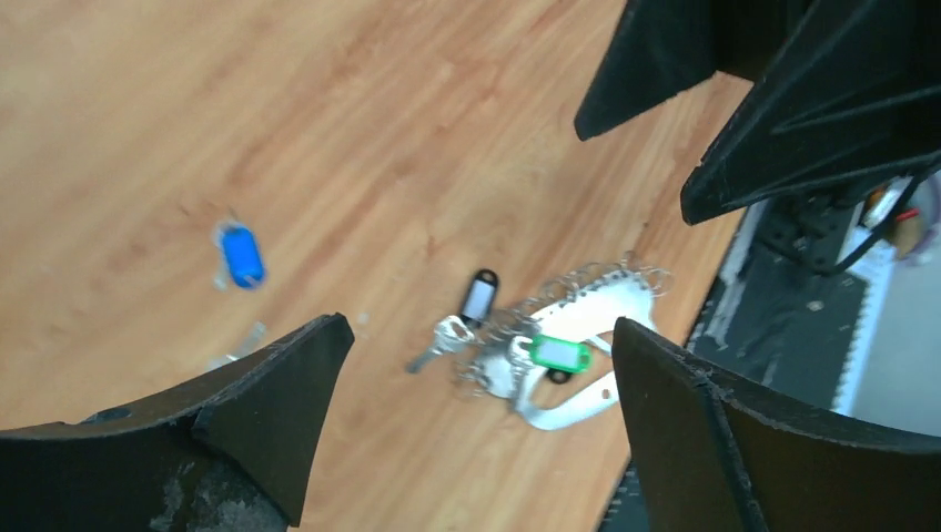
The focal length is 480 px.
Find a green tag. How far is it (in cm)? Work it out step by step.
Location: (563, 355)
Opposite edges: (528, 347), (591, 361)
Apparent size = √((591 − 528)² + (361 − 347)²) = 65 px
Physical size ≈ 4.8 cm
Distance = focal length × physical size / apparent size = 480 × 4.8 / 65 = 35.4 cm
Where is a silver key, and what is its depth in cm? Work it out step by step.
Location: (452, 333)
Opposite edges: (413, 373), (463, 323)
Apparent size = √((463 − 413)² + (373 − 323)²) = 71 px
Physical size ≈ 5.0 cm
Distance = focal length × physical size / apparent size = 480 × 5.0 / 71 = 33.8 cm
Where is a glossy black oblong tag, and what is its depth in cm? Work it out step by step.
Location: (485, 283)
Opposite edges: (469, 325), (490, 270)
Apparent size = √((490 − 469)² + (325 − 270)²) = 59 px
Physical size ≈ 4.6 cm
Distance = focal length × physical size / apparent size = 480 × 4.6 / 59 = 37.4 cm
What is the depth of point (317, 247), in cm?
36.1
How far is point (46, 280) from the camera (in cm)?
32.7
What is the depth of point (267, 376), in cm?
9.7
